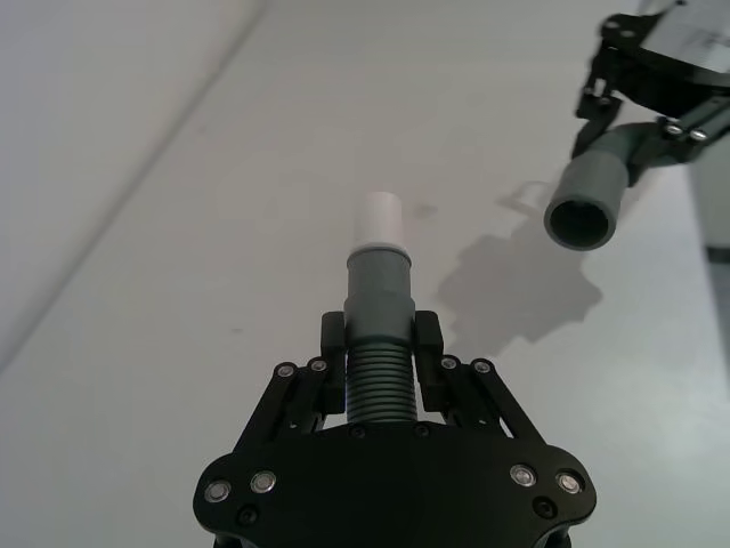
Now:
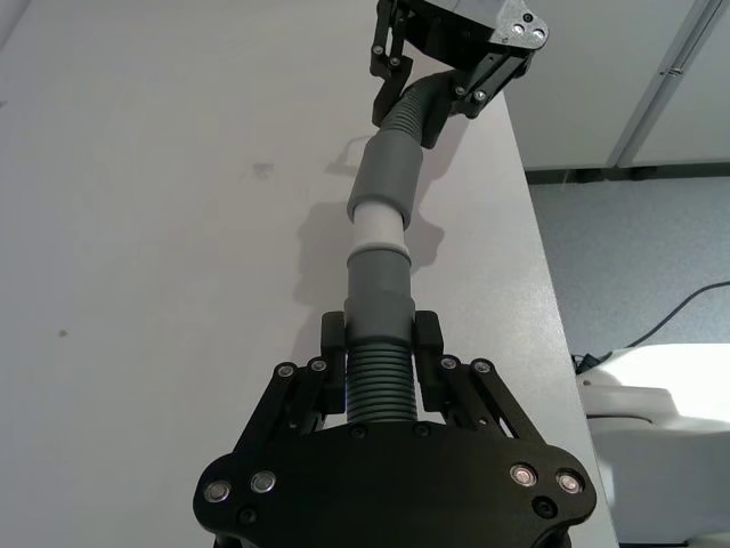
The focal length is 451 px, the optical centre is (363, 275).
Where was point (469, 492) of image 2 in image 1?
on the gripper
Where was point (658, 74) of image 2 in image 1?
out of view
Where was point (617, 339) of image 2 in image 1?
out of view
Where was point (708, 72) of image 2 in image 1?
out of view
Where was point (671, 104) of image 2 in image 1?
out of view
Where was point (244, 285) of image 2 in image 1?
hidden
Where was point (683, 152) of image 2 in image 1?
out of view
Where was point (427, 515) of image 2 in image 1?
on the gripper
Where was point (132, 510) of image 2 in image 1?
hidden
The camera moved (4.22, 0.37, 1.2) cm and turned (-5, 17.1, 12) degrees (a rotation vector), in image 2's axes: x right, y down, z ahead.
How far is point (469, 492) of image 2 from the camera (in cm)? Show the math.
Match in image 1: it moves with the camera, so can't triangulate
Depth by eye ~ 10.0 cm
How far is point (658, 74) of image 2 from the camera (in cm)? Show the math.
Match in image 1: out of view, so can't triangulate
Depth by eye ~ 118.0 cm
